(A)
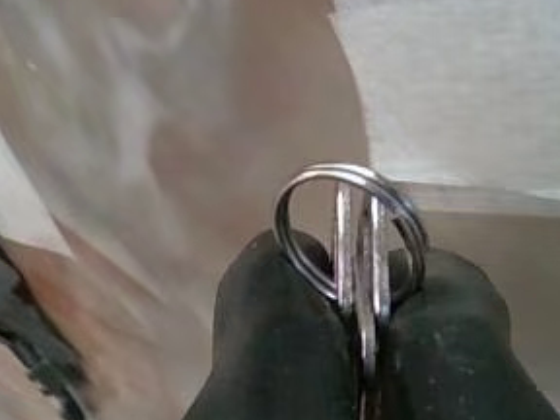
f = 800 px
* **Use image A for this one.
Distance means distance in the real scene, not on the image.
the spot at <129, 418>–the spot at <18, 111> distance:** 0.120 metres
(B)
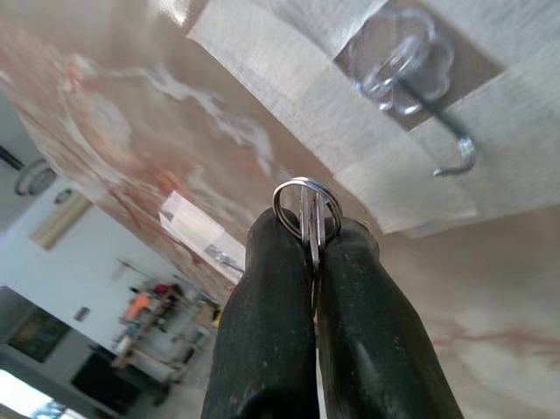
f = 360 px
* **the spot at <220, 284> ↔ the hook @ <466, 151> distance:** 0.302 metres
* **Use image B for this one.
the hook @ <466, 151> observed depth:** 0.082 metres
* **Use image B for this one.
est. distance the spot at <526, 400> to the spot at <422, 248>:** 0.106 metres
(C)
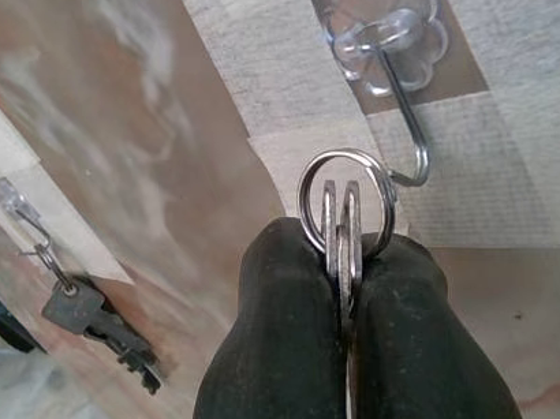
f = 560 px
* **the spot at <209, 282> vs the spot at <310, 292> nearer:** the spot at <310, 292>
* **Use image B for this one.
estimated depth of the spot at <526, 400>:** 0.159 metres
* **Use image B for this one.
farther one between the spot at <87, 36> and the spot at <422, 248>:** the spot at <87, 36>
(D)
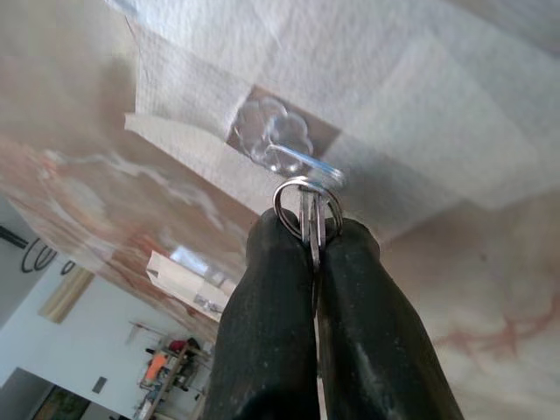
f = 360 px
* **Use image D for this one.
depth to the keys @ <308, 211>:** 0.095 metres
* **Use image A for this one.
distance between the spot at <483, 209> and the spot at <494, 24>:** 0.030 metres
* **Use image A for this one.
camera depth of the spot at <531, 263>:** 0.118 metres
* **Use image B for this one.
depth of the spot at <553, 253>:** 0.090 metres
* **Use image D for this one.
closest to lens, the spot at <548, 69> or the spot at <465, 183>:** the spot at <548, 69>
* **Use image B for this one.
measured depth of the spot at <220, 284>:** 0.350 metres
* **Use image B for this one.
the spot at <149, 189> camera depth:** 0.251 metres
